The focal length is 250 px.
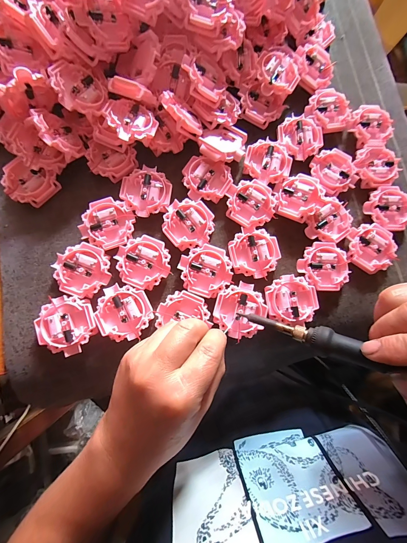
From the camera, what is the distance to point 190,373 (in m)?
0.174

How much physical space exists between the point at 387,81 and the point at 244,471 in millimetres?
488

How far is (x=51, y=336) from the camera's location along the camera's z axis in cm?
23.1

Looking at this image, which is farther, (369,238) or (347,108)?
(347,108)

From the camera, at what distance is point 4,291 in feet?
0.825

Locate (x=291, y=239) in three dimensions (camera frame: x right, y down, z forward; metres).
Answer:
(0.099, -0.036, 0.280)

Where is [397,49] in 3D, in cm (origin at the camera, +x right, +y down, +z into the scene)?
(92.7, -106.0, 118.1)

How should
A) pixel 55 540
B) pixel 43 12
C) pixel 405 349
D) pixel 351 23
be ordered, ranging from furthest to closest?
pixel 351 23, pixel 43 12, pixel 55 540, pixel 405 349

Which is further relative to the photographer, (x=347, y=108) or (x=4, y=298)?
(x=347, y=108)

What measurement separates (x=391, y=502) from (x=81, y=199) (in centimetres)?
38.4

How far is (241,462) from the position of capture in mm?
239

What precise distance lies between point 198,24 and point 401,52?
4.971ft

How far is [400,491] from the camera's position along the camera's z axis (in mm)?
192

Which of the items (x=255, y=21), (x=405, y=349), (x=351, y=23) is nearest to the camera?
(x=405, y=349)

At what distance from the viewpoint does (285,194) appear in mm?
273

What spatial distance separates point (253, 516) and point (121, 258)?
0.243 metres

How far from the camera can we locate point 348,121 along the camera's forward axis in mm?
299

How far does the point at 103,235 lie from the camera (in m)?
0.257

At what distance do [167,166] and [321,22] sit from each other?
287mm

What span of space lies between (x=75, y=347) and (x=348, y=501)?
26.1 cm

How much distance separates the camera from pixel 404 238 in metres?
0.293

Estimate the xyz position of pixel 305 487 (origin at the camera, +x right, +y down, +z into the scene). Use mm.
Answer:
(87, 184, 210)

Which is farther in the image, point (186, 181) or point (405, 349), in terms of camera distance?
point (186, 181)
